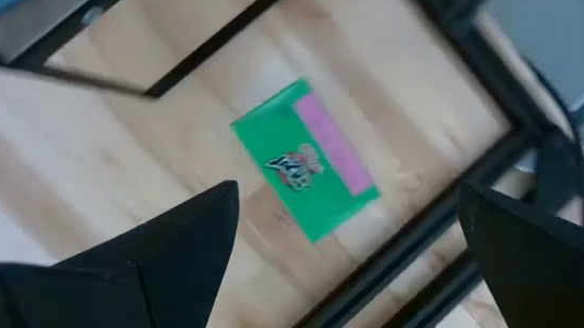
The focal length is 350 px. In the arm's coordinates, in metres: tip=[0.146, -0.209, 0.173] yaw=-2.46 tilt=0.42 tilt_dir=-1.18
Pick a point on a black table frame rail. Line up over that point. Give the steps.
Black table frame rail: at (28, 62)
Going straight down, the gripper lands at: (322, 180)
Offset right in the image ≈ -0.119 m
Offset up in the image ≈ 0.048 m
Image right, in the arm's axes = (cos(yaw), sin(yaw)) = (cos(-2.46), sin(-2.46)) = (-0.777, -0.630)
Image up, in the arm's axes = (-sin(yaw), cos(yaw)) = (0.630, -0.777)
Move = offset right · image right + offset up · image up = -0.119 · (-0.777, -0.630) + 0.048 · (0.630, -0.777) = (0.123, 0.038) m
Goal = tip + move = (0.146, -0.209) + (0.123, 0.038) = (0.269, -0.171) m
Length of the move = √(0.123² + 0.038²) = 0.129 m
Lined up before moving (within 0.02 m)? 0.129 ≥ 0.02, so no
